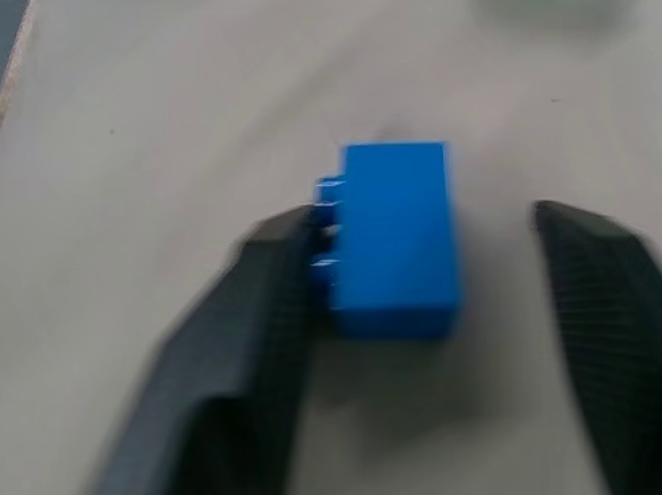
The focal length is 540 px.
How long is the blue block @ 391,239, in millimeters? 36 mm
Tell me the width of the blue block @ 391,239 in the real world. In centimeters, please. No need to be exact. 2 cm
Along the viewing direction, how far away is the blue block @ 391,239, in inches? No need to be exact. 3 in
